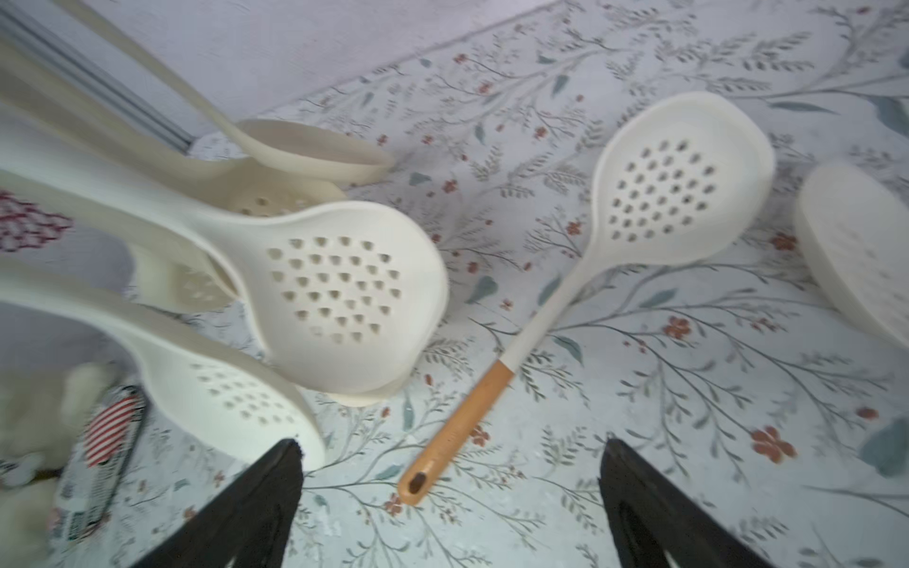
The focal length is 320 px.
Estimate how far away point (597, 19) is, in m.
0.363
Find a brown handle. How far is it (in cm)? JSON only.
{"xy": [414, 483], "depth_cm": 24.8}
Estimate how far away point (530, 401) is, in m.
0.249
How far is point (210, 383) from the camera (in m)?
0.179
